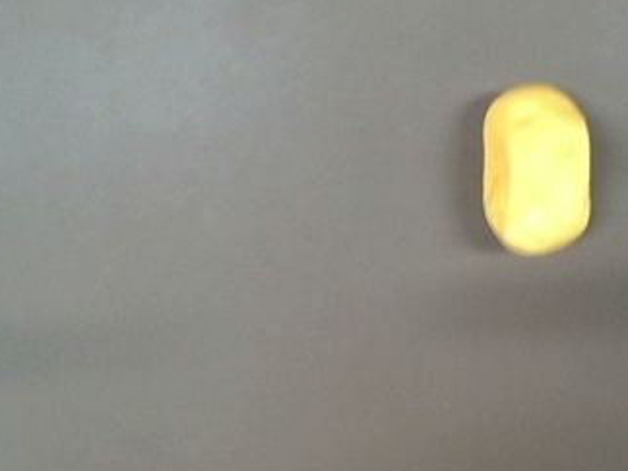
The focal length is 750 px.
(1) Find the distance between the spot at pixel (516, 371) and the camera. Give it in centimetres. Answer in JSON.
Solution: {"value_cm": 46.1}
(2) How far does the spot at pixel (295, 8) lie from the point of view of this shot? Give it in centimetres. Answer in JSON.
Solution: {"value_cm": 44.5}
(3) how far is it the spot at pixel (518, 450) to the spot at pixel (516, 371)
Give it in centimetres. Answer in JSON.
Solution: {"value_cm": 5.4}
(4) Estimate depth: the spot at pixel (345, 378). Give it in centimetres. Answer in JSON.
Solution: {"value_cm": 47.8}
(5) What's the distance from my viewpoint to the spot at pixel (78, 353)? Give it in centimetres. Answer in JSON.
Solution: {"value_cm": 50.3}
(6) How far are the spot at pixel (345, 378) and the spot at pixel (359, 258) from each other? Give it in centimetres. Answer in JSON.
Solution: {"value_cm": 7.9}
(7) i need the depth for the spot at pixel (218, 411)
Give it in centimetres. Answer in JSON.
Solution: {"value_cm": 49.5}
